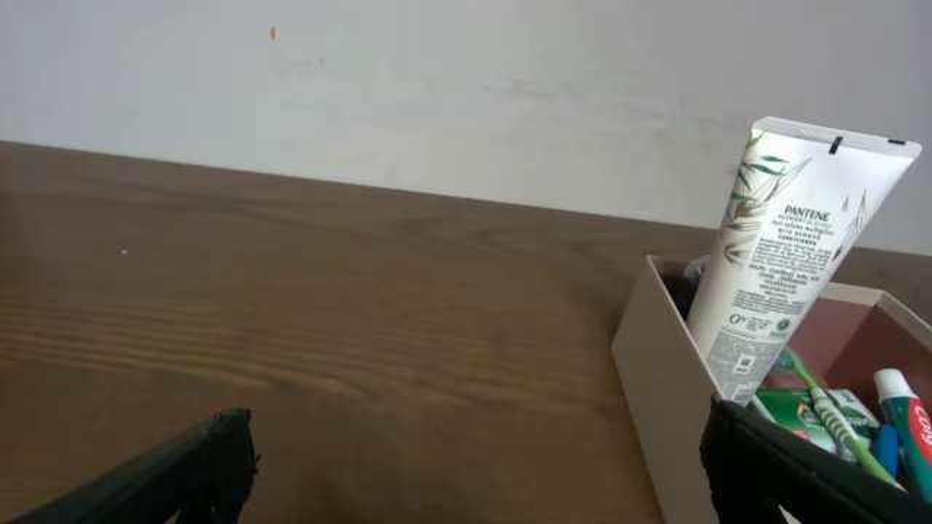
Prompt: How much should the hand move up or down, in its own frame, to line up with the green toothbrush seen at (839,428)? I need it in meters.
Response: 0.156 meters down

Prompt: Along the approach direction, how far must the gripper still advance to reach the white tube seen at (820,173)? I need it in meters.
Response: 0.152 meters

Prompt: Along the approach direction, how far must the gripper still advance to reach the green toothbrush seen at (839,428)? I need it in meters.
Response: 0.153 meters

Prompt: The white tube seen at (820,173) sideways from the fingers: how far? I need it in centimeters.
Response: 17.0 centimeters to the right

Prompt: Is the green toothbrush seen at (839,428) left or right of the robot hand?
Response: right

